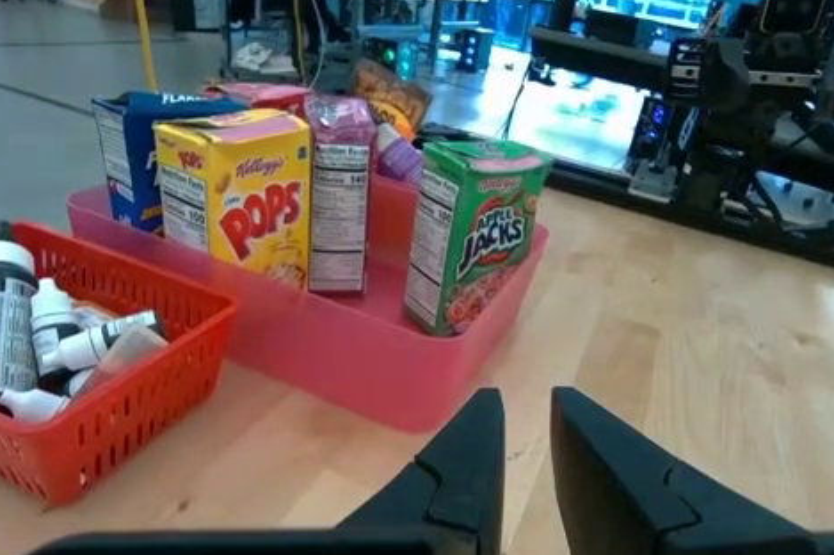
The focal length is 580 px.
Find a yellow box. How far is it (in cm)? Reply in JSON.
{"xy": [235, 194], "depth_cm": 30.2}
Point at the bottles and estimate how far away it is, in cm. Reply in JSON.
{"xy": [20, 328], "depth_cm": 25.3}
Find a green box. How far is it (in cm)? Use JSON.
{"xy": [468, 232], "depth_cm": 34.7}
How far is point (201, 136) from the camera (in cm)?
28.1
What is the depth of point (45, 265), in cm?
31.3
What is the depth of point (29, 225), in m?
0.309
